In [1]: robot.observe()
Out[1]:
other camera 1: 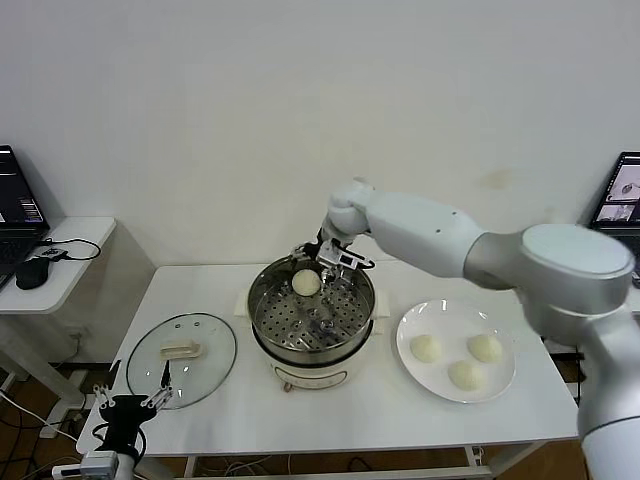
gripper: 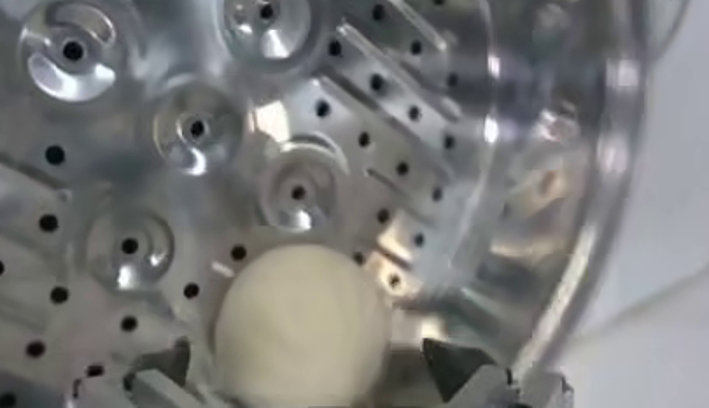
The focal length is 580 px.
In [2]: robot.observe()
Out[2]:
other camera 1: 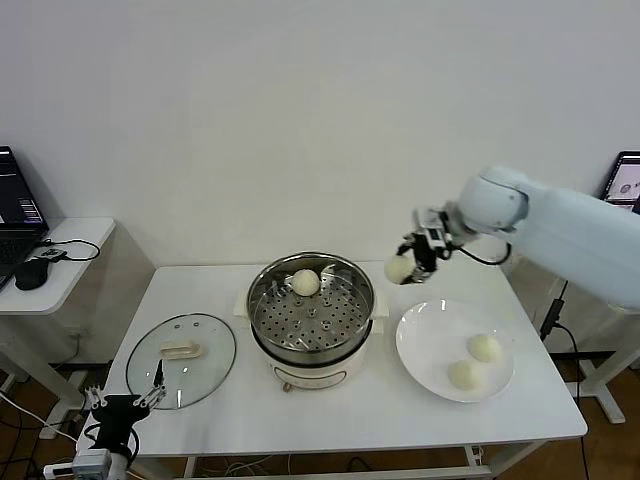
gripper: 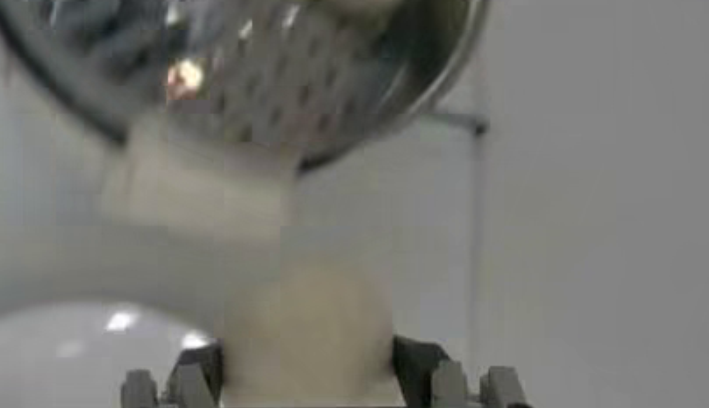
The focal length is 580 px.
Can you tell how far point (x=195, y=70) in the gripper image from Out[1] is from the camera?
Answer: Around 8.3 inches
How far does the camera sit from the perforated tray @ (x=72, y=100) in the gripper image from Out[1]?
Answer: Around 7.5 inches
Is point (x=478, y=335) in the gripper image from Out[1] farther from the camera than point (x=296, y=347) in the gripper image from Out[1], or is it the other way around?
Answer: Point (x=478, y=335) in the gripper image from Out[1]
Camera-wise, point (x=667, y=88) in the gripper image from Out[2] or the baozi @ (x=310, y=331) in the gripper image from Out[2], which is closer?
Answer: The baozi @ (x=310, y=331) in the gripper image from Out[2]
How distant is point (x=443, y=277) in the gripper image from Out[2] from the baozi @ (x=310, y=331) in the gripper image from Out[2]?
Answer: Around 14.5 inches
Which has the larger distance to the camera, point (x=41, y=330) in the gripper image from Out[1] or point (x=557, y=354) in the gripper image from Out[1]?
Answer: Point (x=557, y=354) in the gripper image from Out[1]
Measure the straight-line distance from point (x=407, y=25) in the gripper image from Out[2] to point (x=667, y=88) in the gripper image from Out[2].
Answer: Around 21.5 inches
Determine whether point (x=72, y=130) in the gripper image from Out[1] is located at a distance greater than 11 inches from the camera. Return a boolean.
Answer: False
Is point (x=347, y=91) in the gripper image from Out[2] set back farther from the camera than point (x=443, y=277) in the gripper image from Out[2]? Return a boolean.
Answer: False
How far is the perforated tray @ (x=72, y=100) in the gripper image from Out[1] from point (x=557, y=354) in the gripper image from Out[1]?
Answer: Around 8.7 inches
